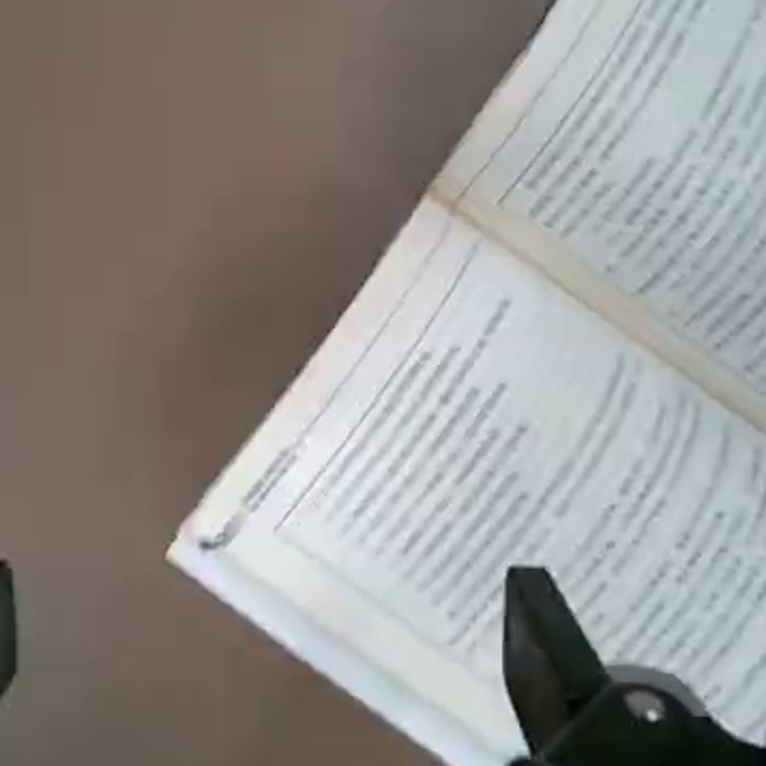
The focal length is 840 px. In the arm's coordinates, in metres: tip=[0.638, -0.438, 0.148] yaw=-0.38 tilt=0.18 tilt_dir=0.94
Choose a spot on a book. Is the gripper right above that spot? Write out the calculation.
Book: pixel (649, 406)
Where the gripper would land: (273, 479)
Gap right in the picture: about 0.127 m
Gap up in the picture: about 0.023 m
Picture right, in the arm's axes = (cos(yaw), sin(yaw)) = (cos(-0.38), sin(-0.38)) = (0.929, -0.371)
Picture up, in the arm's axes = (-sin(yaw), cos(yaw)) = (0.371, 0.929)
Move = gap right * picture right + gap up * picture up = 0.127 * (0.929, -0.371) + 0.023 * (0.371, 0.929) = (0.127, -0.026) m
Target = tip + move = (0.638, -0.438) + (0.127, -0.026) = (0.765, -0.464) m
Length of the move = sqrt(0.127^2 + (-0.026)^2) = 0.130 m
Lined up (within 0.02 m)? 0.130 >= 0.02, so no
